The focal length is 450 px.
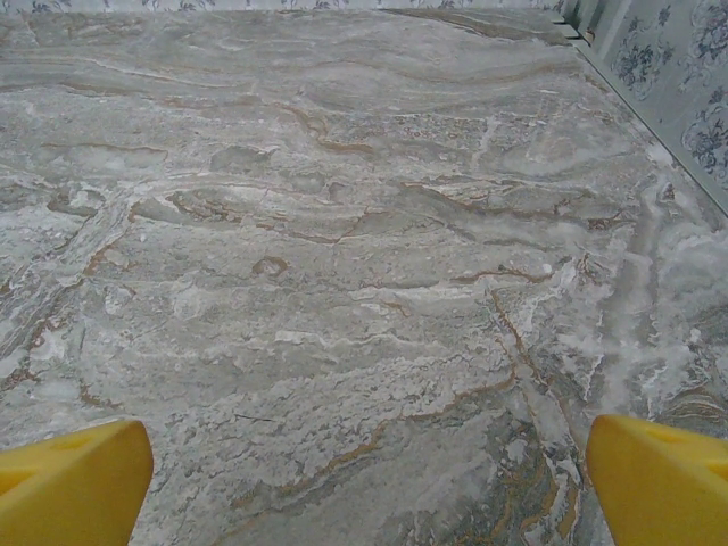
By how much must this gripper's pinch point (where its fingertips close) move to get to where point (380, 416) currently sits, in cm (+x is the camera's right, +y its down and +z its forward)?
(0.4, 1.5, 6.2)

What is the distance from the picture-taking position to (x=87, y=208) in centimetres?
21.0

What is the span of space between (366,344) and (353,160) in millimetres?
112

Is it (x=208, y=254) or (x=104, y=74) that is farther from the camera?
(x=104, y=74)

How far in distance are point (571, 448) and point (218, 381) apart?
126 millimetres

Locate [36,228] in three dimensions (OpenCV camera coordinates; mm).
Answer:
(-150, -21, 201)

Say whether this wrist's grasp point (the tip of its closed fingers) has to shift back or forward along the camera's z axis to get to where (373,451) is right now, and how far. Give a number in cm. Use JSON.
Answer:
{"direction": "forward", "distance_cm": 5.4}

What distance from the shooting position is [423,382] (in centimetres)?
16.4

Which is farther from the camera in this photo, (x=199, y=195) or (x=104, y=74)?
(x=104, y=74)

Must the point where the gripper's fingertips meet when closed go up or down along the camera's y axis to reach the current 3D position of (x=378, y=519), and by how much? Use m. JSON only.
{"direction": "down", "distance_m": 0.040}

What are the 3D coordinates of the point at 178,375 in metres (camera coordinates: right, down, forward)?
(-0.068, 0.037, 0.161)

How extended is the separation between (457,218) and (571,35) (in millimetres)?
288

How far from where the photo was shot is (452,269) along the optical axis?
0.197m

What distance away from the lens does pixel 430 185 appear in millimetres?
231

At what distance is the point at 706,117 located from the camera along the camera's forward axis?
0.327 m

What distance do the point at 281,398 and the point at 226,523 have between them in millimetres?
41

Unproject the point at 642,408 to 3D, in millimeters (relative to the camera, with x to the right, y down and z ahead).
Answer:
(101, 50, 161)

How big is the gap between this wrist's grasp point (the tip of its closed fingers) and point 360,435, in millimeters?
61

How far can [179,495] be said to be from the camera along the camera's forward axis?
0.450 feet

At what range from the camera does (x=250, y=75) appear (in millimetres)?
290

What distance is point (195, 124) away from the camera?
25.4 cm

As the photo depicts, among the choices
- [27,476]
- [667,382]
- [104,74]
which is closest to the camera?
[27,476]

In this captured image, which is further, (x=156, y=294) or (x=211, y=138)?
(x=211, y=138)

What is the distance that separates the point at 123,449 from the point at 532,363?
0.460ft

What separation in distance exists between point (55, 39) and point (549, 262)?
1.170 feet

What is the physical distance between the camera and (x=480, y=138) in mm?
259

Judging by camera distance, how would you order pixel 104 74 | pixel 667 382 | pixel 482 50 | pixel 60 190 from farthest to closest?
pixel 482 50
pixel 104 74
pixel 60 190
pixel 667 382
